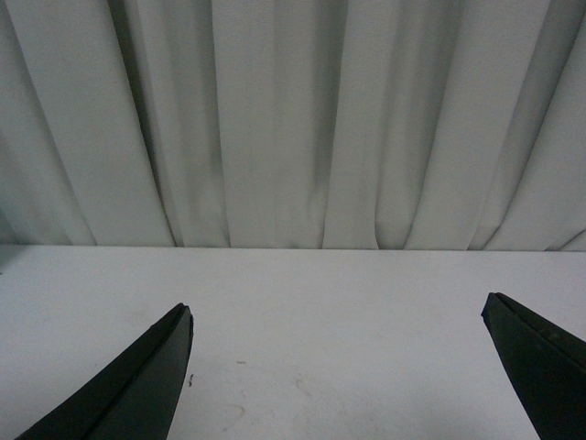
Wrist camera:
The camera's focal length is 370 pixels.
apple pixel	Not found.
